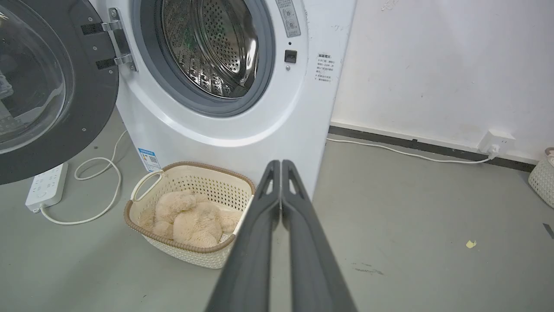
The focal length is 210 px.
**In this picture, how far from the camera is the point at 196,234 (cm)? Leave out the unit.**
52.2

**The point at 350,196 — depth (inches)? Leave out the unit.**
30.3

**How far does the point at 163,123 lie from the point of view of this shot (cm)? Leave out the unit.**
59.3

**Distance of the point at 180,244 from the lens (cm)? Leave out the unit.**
44.1

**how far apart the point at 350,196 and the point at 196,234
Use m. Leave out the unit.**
0.530

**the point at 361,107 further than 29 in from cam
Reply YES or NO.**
YES

